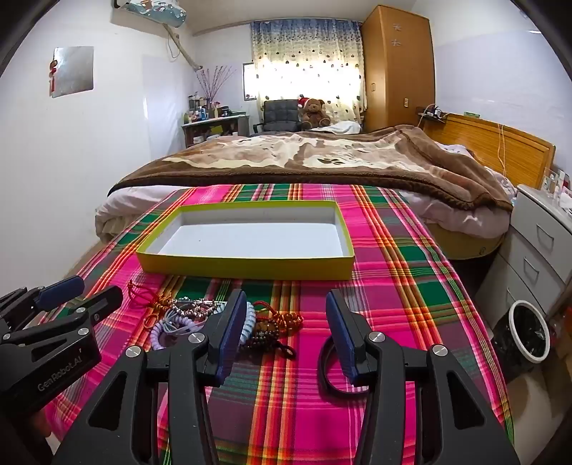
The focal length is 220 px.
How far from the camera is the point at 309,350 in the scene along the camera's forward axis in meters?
0.172

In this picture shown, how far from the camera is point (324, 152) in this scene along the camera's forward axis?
1123 millimetres

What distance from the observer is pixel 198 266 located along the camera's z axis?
0.243m

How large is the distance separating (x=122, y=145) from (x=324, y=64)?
2.351m

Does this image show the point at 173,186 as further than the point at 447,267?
Yes

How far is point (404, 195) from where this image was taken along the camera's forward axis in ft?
1.892

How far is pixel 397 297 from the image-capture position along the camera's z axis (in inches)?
8.41

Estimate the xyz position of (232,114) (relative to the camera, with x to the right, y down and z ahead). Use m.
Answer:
(-0.635, -1.526, 2.325)

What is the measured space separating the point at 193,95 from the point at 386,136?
2353mm

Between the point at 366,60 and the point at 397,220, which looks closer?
the point at 397,220

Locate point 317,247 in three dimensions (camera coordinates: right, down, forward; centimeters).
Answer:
(4.5, 1.0, 29.7)

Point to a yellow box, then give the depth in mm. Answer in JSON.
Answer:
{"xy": [247, 266], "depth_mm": 237}

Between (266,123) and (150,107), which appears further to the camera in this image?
(266,123)

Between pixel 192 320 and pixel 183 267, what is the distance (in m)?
0.076

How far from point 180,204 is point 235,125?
2321 millimetres

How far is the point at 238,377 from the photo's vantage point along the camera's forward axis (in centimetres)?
15.1

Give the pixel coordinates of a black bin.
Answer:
(526, 332)

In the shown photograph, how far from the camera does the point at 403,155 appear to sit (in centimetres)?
118.9

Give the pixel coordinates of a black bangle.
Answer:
(327,375)

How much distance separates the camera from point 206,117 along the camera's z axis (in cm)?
226.4
